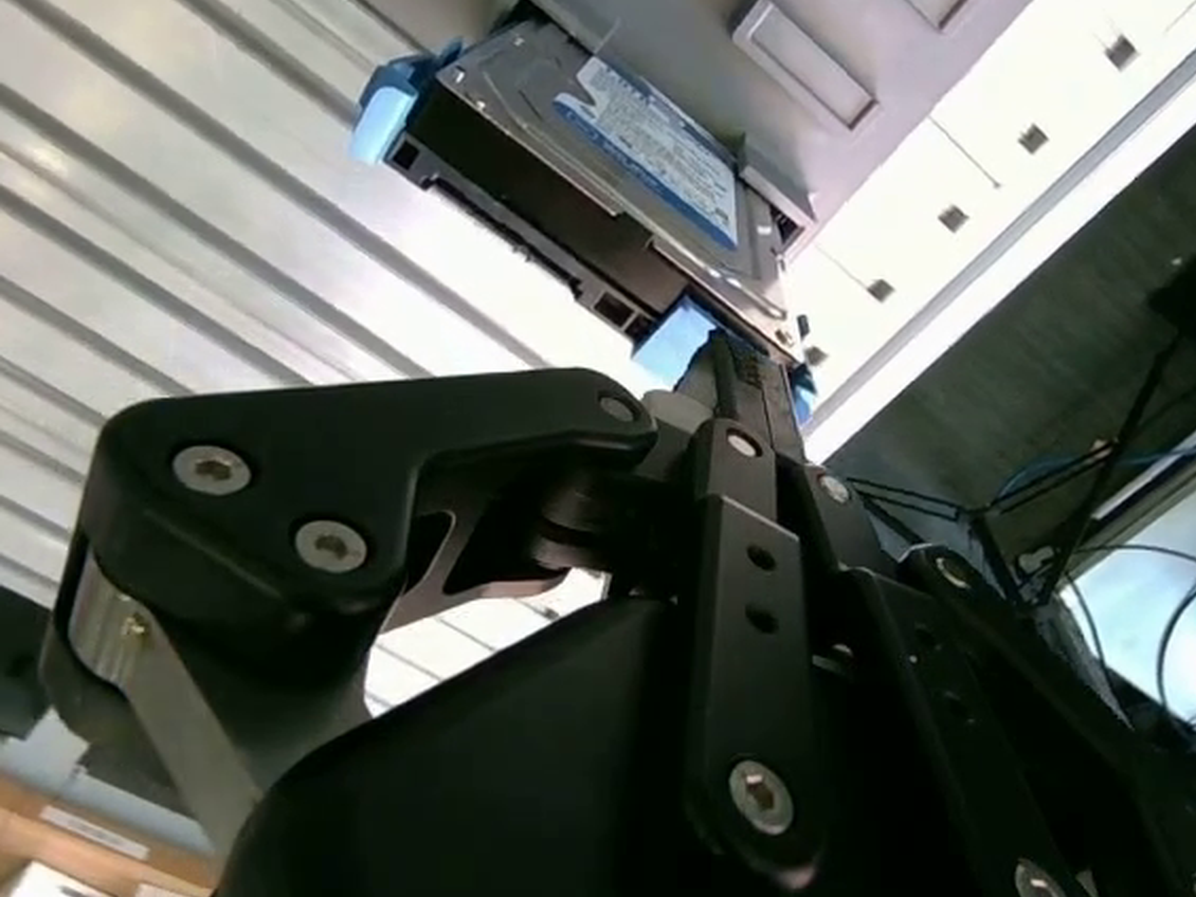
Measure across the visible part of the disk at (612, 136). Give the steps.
True size ≈ 9.6 cm
Edge pixels: (486, 38), (777, 264)
Apparent size = √((777 - 486)² + (264 - 38)²) = 368 px
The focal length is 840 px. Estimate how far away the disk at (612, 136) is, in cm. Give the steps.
Depth = focal length · true size / apparent size = 840 · 9.6 / 368 = 21.9 cm
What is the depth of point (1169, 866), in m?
0.079
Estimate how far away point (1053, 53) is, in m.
0.299
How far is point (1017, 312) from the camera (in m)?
1.211
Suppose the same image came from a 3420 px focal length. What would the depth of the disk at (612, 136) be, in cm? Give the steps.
Depth = focal length · true size / apparent size = 3420 · 9.6 / 368 = 89.2 cm
